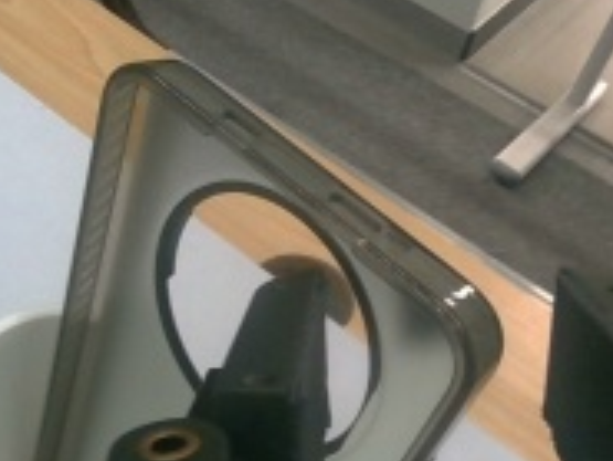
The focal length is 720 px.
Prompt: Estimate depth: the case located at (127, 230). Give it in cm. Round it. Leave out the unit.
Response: 14

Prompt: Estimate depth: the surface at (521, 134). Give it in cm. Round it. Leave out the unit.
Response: 153

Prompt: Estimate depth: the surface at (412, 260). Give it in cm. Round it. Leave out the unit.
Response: 11

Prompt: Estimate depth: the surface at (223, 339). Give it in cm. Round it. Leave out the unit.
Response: 29

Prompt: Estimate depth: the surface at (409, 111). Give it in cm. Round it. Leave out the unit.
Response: 151

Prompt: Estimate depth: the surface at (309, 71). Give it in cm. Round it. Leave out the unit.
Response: 154

